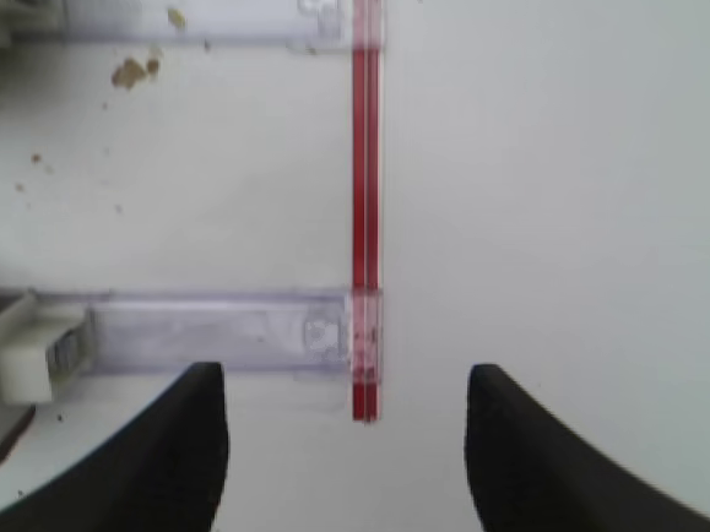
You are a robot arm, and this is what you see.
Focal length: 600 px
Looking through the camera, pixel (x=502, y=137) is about 23 centimetres away.
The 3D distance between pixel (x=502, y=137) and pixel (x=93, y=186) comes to 16 centimetres.
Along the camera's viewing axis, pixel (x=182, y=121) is 23 centimetres out.
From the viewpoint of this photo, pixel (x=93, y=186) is 23 centimetres away.
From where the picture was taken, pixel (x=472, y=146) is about 23 centimetres away.
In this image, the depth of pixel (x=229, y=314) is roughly 24 centimetres.
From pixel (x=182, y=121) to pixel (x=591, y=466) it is 19 centimetres.
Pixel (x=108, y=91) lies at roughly 22 centimetres from the camera.
